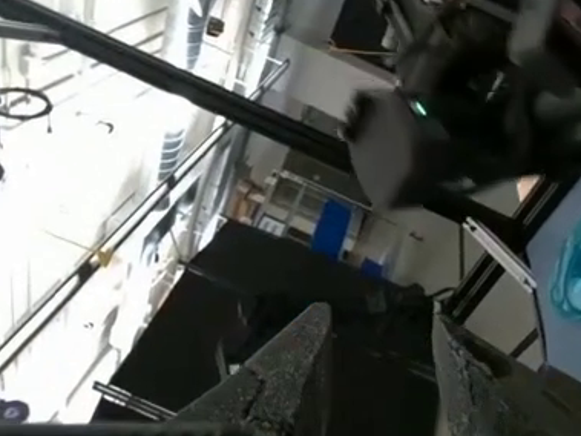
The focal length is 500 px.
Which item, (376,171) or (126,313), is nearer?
(376,171)

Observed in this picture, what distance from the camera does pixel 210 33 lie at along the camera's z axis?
4.37 m

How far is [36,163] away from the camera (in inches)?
121.88

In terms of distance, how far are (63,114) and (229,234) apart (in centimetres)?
125.5

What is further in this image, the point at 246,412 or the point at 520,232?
the point at 520,232

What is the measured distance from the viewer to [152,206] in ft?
14.02

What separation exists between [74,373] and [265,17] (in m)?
3.41

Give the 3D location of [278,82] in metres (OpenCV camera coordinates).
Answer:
(-0.104, -1.248, 4.675)

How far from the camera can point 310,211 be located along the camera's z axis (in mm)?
4639

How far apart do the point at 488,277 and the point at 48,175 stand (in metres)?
3.04

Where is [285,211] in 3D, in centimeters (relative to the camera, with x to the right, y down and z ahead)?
(-3.4, -6.1, 466.8)

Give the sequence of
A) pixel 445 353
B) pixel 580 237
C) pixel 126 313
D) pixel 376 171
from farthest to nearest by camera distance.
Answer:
pixel 126 313 → pixel 580 237 → pixel 376 171 → pixel 445 353

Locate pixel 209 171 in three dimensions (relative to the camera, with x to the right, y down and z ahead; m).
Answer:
(-0.740, -0.428, 4.702)

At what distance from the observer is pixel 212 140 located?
4.61 meters

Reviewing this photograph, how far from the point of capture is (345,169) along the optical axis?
76.6cm

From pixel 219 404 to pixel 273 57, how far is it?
481.9 centimetres

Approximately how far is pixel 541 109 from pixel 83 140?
3572mm

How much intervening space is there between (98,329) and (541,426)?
4.56 m

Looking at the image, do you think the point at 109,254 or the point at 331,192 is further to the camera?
the point at 331,192

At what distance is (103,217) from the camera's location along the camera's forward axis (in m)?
3.98

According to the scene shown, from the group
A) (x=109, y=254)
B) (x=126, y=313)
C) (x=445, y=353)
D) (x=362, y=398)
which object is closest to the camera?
(x=445, y=353)

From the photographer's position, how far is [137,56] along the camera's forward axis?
74.9 cm

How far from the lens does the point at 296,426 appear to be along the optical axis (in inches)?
2.51
